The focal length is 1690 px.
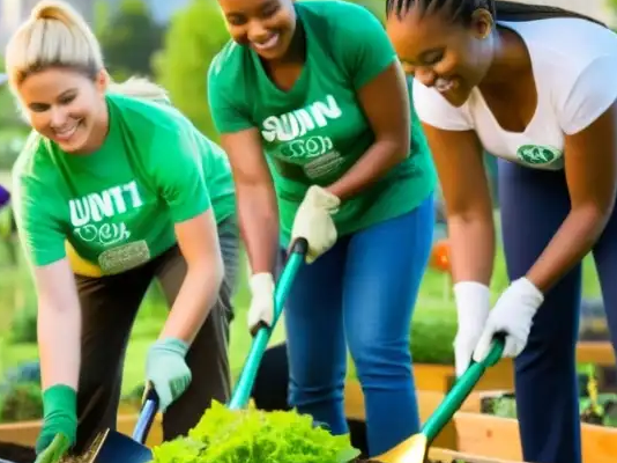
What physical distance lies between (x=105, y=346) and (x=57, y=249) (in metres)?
0.53

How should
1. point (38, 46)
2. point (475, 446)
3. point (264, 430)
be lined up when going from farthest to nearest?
point (475, 446), point (38, 46), point (264, 430)

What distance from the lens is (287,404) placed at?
537 centimetres

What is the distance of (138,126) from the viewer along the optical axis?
3.85 meters

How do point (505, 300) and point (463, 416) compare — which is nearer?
point (505, 300)

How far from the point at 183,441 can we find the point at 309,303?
111 cm

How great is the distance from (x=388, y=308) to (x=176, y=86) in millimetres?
8283

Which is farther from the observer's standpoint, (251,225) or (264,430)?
(251,225)

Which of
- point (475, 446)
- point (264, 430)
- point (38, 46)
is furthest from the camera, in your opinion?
point (475, 446)

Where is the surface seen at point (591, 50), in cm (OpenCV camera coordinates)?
(57, -37, 347)

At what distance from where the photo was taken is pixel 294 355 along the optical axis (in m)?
4.32

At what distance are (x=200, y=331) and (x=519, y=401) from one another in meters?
0.81

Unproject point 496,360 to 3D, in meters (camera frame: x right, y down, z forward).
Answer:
(0.40, 0.27, 3.62)

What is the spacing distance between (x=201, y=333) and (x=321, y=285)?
322 millimetres

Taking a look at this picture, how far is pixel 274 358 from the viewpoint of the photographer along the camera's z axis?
17.8 feet

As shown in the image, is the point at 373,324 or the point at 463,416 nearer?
the point at 373,324

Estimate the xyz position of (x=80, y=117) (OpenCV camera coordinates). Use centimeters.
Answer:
(-51, -25, 373)

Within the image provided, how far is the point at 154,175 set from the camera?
151 inches

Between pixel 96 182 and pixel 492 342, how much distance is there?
97 centimetres

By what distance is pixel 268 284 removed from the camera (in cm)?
399

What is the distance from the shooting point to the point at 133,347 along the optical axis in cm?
986

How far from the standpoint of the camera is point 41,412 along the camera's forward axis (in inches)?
256

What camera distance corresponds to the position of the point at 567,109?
3.42 metres
